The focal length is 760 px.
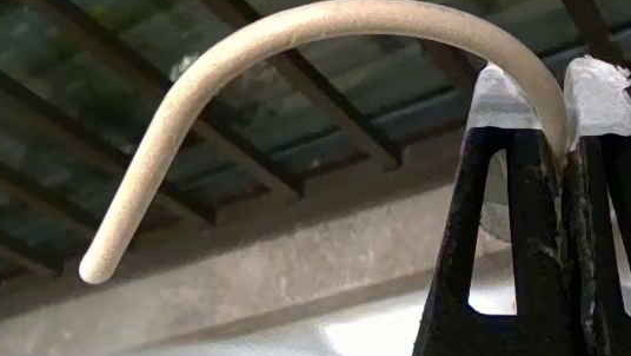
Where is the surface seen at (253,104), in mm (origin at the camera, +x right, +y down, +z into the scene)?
(-61, -80, 844)

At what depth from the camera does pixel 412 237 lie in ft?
2.719

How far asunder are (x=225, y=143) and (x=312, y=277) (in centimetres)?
18.6

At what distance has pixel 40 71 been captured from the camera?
84.6cm

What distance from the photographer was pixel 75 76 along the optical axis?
0.843 m

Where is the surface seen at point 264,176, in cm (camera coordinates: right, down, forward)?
(-5.3, -0.4, 91.2)

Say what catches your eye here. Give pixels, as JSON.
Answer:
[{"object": "curved hook", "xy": [292, 26]}]

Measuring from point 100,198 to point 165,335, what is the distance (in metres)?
0.189

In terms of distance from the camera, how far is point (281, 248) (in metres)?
0.976

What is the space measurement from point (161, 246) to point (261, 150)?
233 millimetres

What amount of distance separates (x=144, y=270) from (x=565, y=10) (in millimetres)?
692

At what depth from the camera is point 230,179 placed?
96.8 cm

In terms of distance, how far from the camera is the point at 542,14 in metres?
0.656

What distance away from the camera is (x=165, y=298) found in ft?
3.528

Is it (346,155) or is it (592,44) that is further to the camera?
(346,155)

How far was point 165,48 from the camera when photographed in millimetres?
786
